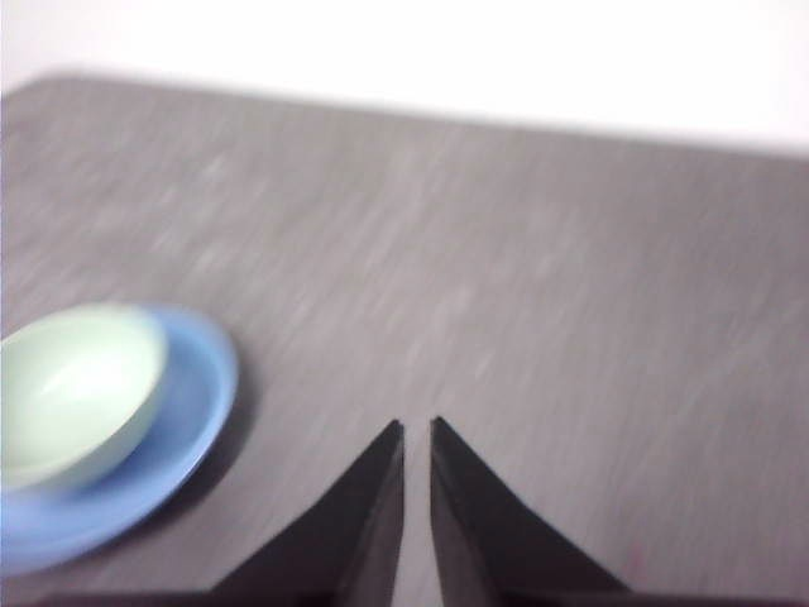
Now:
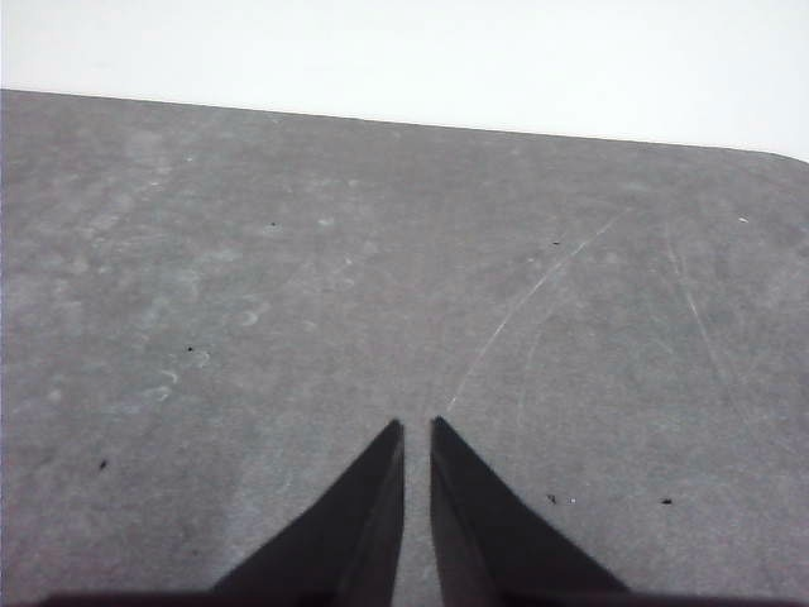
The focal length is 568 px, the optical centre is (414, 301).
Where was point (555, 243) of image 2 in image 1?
[764, 303]
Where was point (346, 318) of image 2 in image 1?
[558, 367]
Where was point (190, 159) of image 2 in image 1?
[437, 183]
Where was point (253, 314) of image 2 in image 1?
[487, 354]
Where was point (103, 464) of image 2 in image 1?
hidden
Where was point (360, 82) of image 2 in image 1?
[591, 99]
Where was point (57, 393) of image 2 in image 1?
[363, 405]
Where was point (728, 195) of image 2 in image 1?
out of view
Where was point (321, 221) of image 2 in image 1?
[542, 261]
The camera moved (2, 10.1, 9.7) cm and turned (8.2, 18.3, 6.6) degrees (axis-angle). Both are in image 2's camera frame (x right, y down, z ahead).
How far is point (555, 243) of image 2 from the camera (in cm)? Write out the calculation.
Match in image 1: (764, 303)
Lens distortion: small
Without the rotation = (764, 303) rotated by (-8.2, -18.3, -6.6) degrees = (553, 354)
Shift in y = 354 - 243 = 111 px
Pixels from centre = 354 - 301 = 53 px
Depth = (focal length × move down - pixels from centre × move ahead) / shift = (568 × 10.1 - 53 × 9.7) / 111 = (5736.8 - 514.1) / 111 = 5222.7 / 111 = 47.1 cm
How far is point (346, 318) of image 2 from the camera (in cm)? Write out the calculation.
Match in image 1: (558, 367)
Lens distortion: small
Without the rotation = (558, 367) rotated by (-8.2, -18.3, -6.6) degrees = (386, 442)
Shift in y = 442 - 318 = 124 px
Pixels from centre = 442 - 301 = 141 px
Depth = (focal length × move down - pixels from centre × move ahead) / shift = (568 × 10.1 - 141 × 9.7) / 124 = (5736.8 - 1367.7) / 124 = 4369.1 / 124 = 35.2 cm
